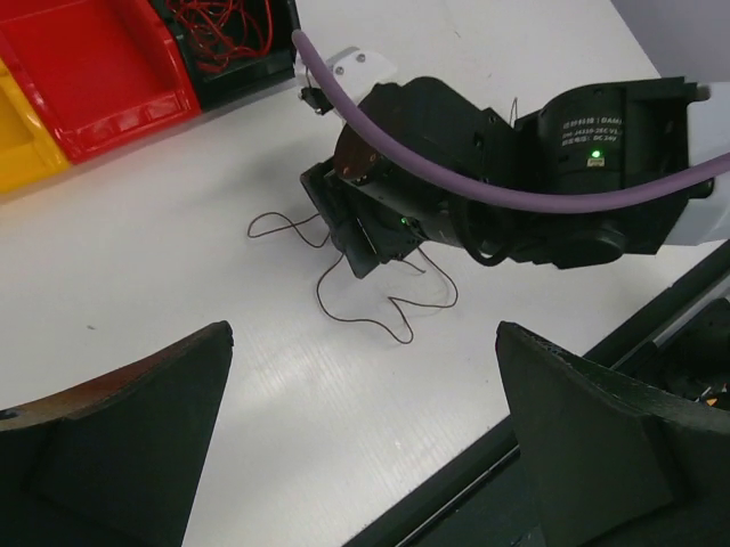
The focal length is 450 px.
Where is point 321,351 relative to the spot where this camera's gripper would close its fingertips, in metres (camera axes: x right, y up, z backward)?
(-0.042, -0.049, -0.269)

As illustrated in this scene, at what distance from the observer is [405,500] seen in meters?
0.409

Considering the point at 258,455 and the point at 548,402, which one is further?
the point at 258,455

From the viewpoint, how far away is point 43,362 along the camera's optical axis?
13.97 inches

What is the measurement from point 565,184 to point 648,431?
156mm

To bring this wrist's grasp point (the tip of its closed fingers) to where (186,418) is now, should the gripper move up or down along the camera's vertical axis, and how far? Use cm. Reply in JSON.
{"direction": "down", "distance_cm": 1.8}

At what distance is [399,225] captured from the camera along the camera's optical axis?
320 millimetres

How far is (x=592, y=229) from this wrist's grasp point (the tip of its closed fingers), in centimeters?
12.2

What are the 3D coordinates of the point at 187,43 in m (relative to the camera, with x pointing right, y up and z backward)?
(-0.155, 0.204, -0.381)

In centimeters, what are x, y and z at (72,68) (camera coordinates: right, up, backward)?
(-27.7, 19.9, -41.5)

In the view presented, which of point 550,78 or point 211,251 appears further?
point 550,78

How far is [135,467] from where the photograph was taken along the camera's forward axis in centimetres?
8.8

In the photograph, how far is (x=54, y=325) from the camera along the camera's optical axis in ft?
1.191

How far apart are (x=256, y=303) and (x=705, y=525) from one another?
0.382 m

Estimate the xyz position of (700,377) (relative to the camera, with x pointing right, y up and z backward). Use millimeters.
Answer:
(382, -111, -508)

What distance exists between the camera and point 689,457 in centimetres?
6.0

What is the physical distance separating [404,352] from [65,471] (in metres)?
0.385

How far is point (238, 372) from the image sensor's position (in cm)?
39.4

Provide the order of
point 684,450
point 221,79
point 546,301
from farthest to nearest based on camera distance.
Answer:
1. point 546,301
2. point 221,79
3. point 684,450

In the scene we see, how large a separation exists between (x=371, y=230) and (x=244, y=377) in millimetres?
175

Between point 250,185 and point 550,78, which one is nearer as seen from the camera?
point 250,185

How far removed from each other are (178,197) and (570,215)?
0.345 metres

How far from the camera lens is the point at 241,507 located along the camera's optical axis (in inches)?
14.55

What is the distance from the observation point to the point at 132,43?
435 mm

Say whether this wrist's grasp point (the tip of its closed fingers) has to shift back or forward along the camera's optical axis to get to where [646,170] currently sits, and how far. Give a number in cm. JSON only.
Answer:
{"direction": "forward", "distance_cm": 4.2}

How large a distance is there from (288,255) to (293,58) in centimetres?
19.5

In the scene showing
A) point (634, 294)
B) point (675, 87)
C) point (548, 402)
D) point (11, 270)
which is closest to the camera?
point (548, 402)
